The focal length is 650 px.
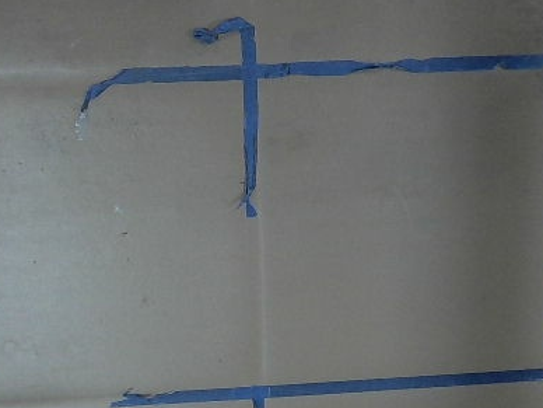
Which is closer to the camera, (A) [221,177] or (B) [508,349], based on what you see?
(A) [221,177]

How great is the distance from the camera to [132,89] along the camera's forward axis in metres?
0.445

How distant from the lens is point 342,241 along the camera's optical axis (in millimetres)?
477

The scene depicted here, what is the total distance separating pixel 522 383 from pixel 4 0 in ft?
1.542

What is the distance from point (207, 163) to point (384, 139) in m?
0.126

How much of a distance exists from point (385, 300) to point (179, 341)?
157mm

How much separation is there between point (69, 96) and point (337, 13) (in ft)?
0.625

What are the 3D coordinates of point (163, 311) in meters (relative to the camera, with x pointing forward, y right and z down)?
(0.472, -0.080, 0.079)

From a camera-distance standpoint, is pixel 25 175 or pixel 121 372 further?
pixel 121 372

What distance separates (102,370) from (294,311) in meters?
0.150

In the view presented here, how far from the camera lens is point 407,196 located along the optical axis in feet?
1.566

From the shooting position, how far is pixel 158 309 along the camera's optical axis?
47.1 centimetres

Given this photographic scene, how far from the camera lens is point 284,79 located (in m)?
0.454

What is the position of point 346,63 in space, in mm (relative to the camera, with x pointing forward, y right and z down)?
(457, 51, -96)

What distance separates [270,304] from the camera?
48.0 centimetres

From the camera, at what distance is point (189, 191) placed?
0.460m

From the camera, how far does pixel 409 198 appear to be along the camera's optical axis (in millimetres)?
477

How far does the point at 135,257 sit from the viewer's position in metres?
0.463

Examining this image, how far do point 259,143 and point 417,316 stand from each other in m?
0.178

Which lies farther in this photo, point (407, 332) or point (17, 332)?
point (407, 332)

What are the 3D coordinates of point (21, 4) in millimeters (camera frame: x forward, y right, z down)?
(428, -163, -130)
